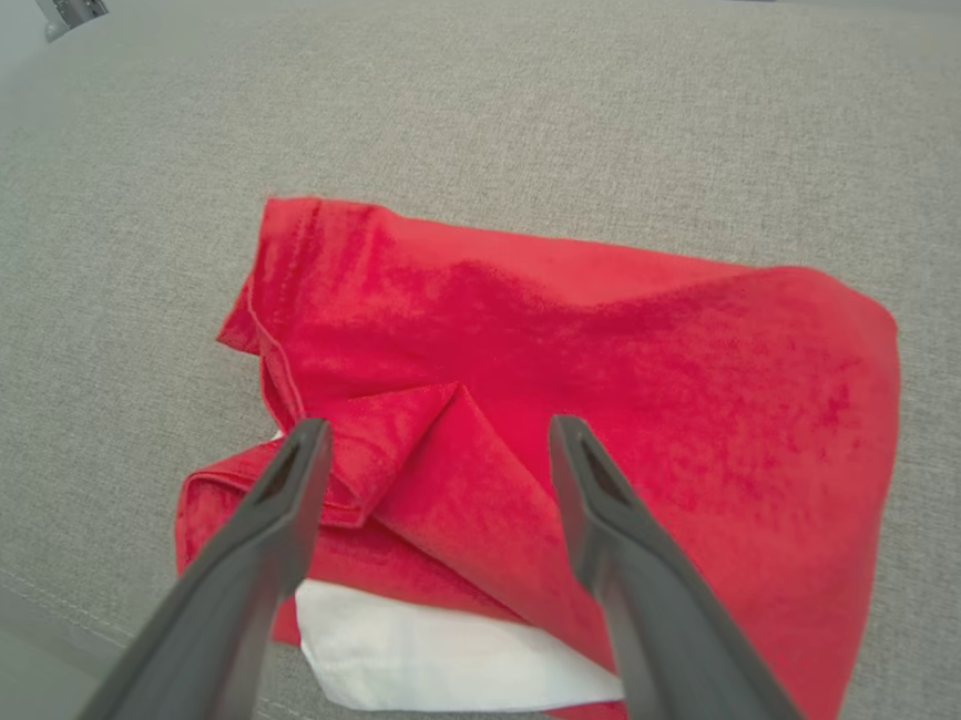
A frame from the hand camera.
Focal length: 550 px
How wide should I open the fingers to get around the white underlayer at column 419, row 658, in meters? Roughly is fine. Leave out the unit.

0.03

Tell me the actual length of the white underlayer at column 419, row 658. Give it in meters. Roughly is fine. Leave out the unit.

0.10

